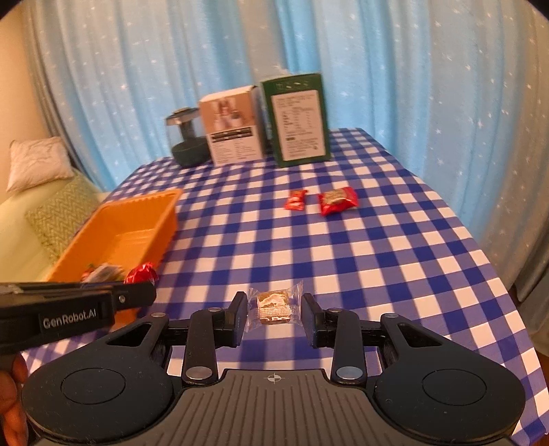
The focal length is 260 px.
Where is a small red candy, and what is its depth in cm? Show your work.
Pixel: (336, 200)
Edge pixels: (334, 189), (340, 211)
Size in pixels = √((340 - 334)² + (211 - 189)²) = 23 px
Real size ≈ 3.6 cm
Depth = focal length × real size / size in pixels = 260 × 3.6 / 23 = 40.7 cm
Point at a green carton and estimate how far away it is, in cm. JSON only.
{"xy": [294, 100], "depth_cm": 47.0}
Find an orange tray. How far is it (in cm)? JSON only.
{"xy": [128, 233], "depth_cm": 46.9}
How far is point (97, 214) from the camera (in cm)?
43.3
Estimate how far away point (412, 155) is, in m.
0.769
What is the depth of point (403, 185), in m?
0.428
